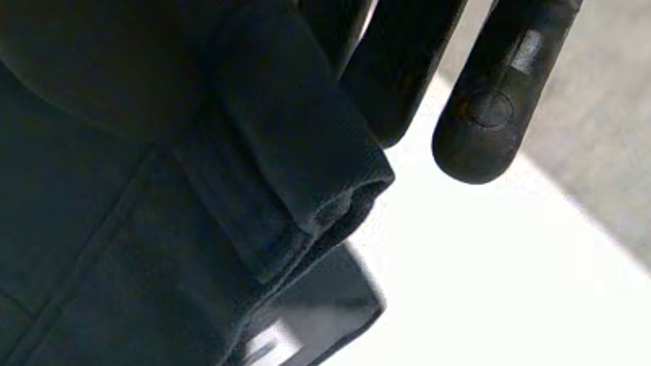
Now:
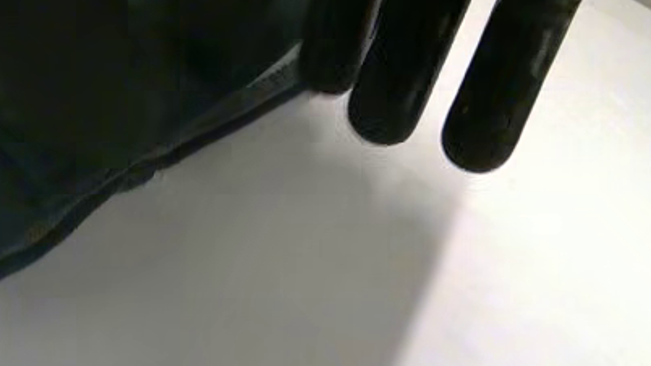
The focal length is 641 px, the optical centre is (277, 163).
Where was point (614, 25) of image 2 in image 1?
[612, 289]
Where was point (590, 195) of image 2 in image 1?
out of view
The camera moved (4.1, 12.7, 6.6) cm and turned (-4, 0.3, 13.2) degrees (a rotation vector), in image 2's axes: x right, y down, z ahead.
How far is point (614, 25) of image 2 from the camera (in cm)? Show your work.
In image 1: (612, 289)
Lens distortion: small
Corrected for the turn = (612, 289) rotated by (4, -0.3, -13.2) degrees = (620, 165)
Parallax in y = 165 − 25 = 140 px
Pixels from centre = 165 − 163 = 2 px
Depth = (focal length × move down − pixels from centre × move ahead) / parallax = (641 × 12.7 − 2 × 6.6) / 140 = (8140.7 − 13.2) / 140 = 8127.5 / 140 = 58.1 cm
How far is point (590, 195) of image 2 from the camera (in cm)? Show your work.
In image 1: out of view, so can't triangulate
Depth ≈ 41.1 cm
